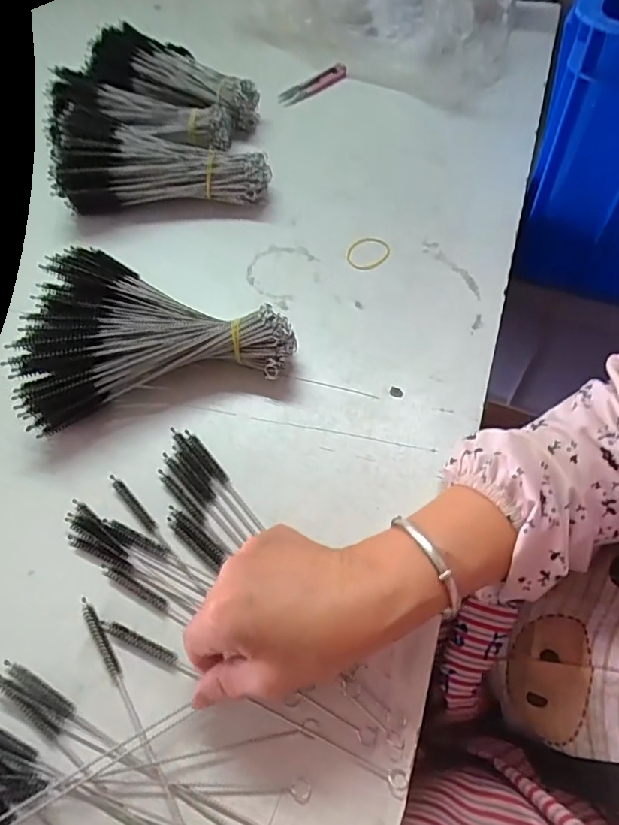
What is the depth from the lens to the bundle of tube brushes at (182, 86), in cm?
60.5
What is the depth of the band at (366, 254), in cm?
50.2
